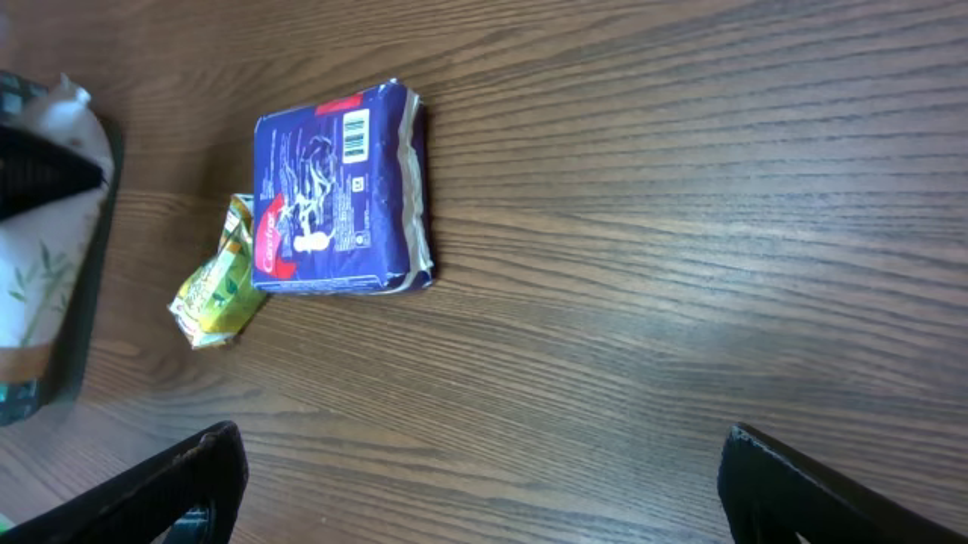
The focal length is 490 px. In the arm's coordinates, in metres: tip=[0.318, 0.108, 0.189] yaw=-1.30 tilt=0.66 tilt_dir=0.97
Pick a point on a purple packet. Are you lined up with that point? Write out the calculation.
Purple packet: pixel (341, 203)
Spot straight below the gripper: (640, 352)
Gap right in the picture ≈ -0.169 m
Gap up in the picture ≈ 0.088 m
Picture right, in the arm's axes = (cos(yaw), sin(yaw)) = (cos(-1.30), sin(-1.30)) = (0.267, -0.964)
Picture up, in the arm's axes = (-sin(yaw), cos(yaw)) = (0.964, 0.267)
Move = gap right * picture right + gap up * picture up = -0.169 * (0.267, -0.964) + 0.088 * (0.964, 0.267) = (0.040, 0.186) m
New position = tip + move = (0.318, 0.108) + (0.040, 0.186) = (0.358, 0.294) m
Distance to move = sqrt(0.040^2 + 0.186^2) = 0.190 m
Lined up (within 0.02 m)? 0.190 >= 0.02, so no
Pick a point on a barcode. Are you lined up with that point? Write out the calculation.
Barcode: pixel (357, 118)
Spot straight below the gripper: (640, 352)
Gap right in the picture ≈ -0.158 m
Gap up in the picture ≈ 0.140 m
Picture right, in the arm's axes = (cos(yaw), sin(yaw)) = (cos(-1.30), sin(-1.30)) = (0.267, -0.964)
Picture up, in the arm's axes = (-sin(yaw), cos(yaw)) = (0.964, 0.267)
Move = gap right * picture right + gap up * picture up = -0.158 * (0.267, -0.964) + 0.140 * (0.964, 0.267) = (0.093, 0.190) m
New position = tip + move = (0.318, 0.108) + (0.093, 0.190) = (0.411, 0.298) m
Distance to move = sqrt(0.093^2 + 0.190^2) = 0.212 m
Lined up (within 0.02 m)? 0.212 >= 0.02, so no
